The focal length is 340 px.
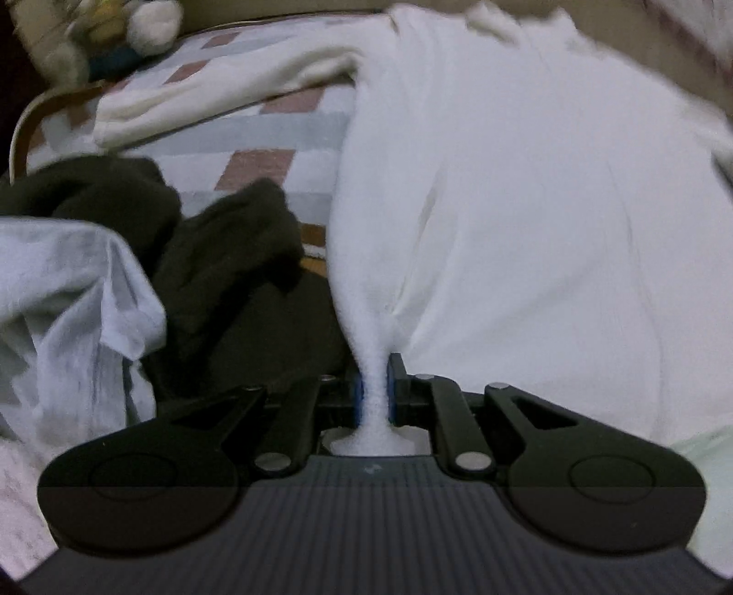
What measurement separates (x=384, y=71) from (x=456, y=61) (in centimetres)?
10.9

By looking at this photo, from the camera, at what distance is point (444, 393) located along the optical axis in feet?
0.313

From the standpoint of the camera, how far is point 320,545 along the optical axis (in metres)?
0.040

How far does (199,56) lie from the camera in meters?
0.489

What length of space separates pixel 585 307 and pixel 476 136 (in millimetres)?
189

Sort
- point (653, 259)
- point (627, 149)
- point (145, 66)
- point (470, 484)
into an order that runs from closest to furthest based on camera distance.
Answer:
1. point (470, 484)
2. point (653, 259)
3. point (627, 149)
4. point (145, 66)

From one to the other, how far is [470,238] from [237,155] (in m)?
0.251

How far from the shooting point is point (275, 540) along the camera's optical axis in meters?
0.040

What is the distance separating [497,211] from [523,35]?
447mm

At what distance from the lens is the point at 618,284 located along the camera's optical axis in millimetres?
222

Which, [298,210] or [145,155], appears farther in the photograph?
[145,155]

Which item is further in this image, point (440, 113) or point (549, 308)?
point (440, 113)

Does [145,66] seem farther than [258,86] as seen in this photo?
Yes

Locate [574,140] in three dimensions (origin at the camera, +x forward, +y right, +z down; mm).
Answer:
(305, 224, -157)

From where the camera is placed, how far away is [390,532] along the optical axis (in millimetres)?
43

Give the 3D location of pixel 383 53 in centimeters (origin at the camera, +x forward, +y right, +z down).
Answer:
(37.3, 1.7, -29.7)

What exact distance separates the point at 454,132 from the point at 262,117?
22.2cm

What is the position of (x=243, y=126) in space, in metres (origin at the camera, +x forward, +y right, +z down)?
(0.352, -0.148, -0.184)

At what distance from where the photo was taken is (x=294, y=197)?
29.3 cm

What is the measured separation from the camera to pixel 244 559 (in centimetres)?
3.5

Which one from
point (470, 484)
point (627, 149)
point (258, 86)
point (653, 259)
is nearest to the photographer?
point (470, 484)

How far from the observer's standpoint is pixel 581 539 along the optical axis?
1.35 inches

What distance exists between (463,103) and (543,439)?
0.355 meters
